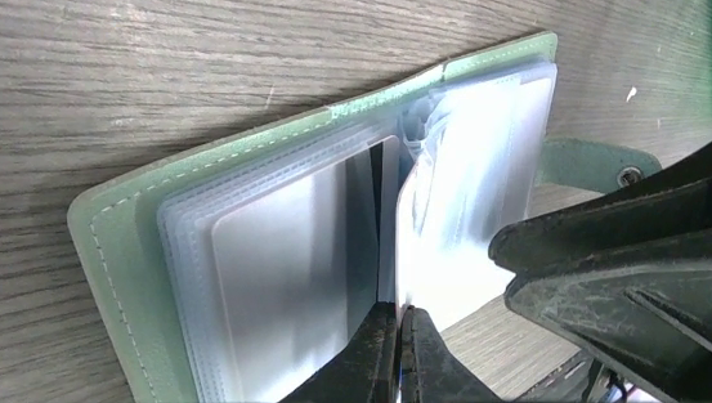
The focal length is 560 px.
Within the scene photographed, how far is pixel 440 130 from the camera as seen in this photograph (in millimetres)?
156

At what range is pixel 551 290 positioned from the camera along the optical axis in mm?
160

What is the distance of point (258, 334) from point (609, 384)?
43.4 cm

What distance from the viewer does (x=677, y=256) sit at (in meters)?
0.151

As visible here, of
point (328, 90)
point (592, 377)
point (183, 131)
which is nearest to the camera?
point (183, 131)

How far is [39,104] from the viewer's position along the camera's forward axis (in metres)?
0.092

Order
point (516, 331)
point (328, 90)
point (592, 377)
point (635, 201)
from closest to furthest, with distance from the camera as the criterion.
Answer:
1. point (328, 90)
2. point (635, 201)
3. point (516, 331)
4. point (592, 377)

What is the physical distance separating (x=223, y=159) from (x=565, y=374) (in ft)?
1.186

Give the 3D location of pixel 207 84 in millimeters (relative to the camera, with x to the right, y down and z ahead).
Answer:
(-28, -22, 110)

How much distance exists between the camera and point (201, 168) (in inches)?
4.45

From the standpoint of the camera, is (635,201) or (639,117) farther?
(639,117)

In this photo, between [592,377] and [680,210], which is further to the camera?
[592,377]

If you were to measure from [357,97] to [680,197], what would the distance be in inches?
4.66

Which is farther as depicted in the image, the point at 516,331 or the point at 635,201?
the point at 516,331

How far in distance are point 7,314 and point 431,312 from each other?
127 mm

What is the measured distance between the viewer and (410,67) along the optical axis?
0.484 ft

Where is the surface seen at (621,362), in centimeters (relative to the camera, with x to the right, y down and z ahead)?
(8.5, 5.1, 16.7)

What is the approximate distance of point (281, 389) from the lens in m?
0.147

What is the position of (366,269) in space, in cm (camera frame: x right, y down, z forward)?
(0.3, 1.9, 15.7)

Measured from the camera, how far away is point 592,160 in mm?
216

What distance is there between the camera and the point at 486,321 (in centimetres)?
24.9

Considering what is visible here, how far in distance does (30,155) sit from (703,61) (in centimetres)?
36.5

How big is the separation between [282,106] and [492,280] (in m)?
0.121
